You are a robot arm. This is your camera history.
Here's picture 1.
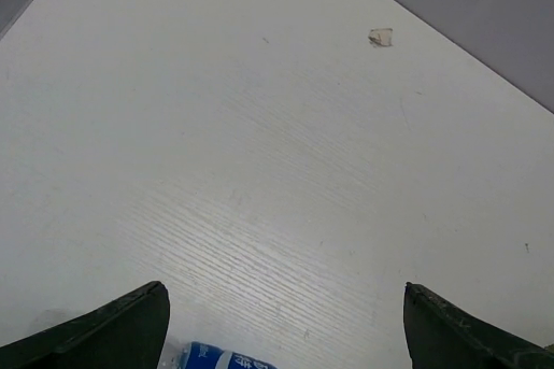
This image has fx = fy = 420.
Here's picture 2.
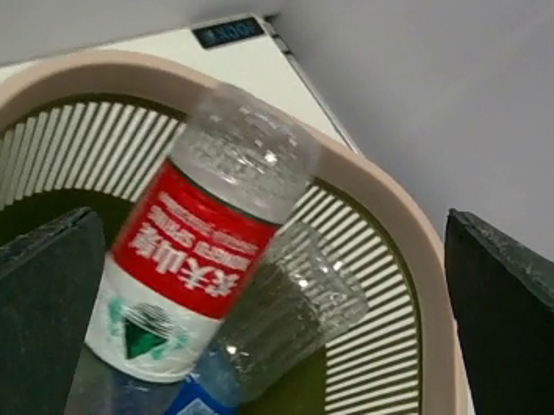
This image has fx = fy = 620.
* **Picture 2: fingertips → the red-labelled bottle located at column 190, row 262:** 9.4 centimetres.
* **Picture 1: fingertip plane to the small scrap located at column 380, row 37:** 35.5 centimetres.
